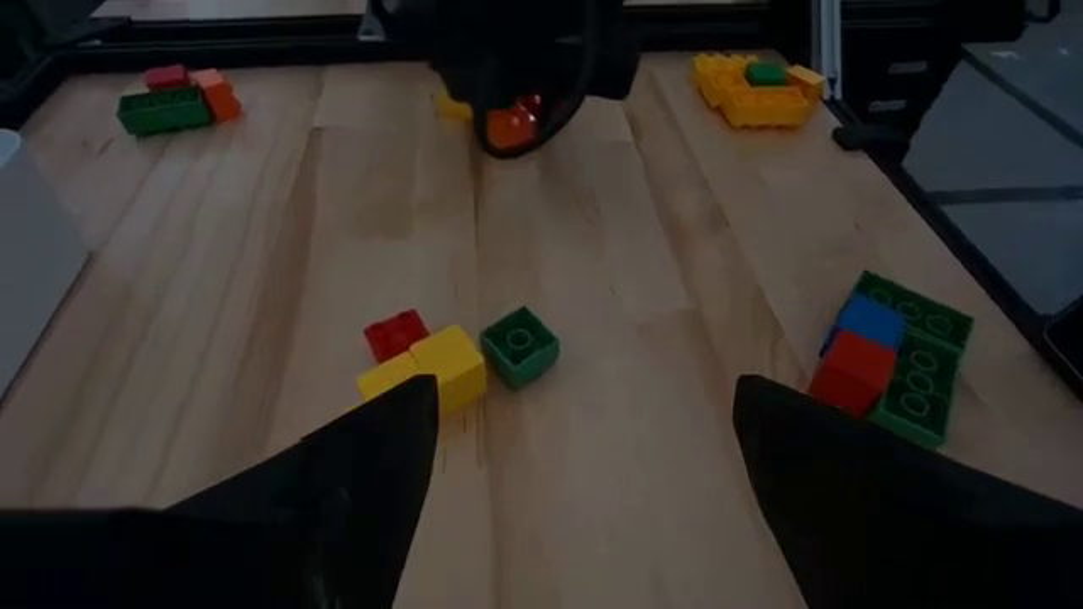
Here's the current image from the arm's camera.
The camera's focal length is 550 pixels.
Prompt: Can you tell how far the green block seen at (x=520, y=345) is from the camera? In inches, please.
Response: Somewhere near 12.1in.

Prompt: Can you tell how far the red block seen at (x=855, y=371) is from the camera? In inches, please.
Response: Somewhere near 11.1in.

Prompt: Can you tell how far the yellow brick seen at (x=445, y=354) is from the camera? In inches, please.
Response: Somewhere near 11.3in.

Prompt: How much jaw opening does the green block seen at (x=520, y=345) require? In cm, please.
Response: That'd be about 3.6cm.

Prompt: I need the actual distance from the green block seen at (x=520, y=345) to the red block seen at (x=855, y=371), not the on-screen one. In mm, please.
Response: 177mm or so.

